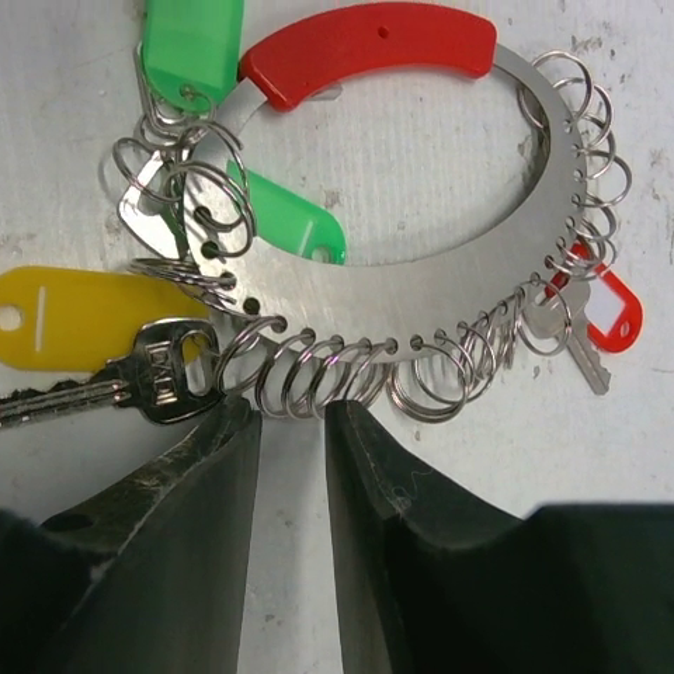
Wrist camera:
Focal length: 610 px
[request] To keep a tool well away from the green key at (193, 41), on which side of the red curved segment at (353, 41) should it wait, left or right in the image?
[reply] right
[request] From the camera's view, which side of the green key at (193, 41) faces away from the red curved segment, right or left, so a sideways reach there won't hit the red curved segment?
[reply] left
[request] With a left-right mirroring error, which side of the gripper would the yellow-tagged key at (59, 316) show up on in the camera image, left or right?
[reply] right
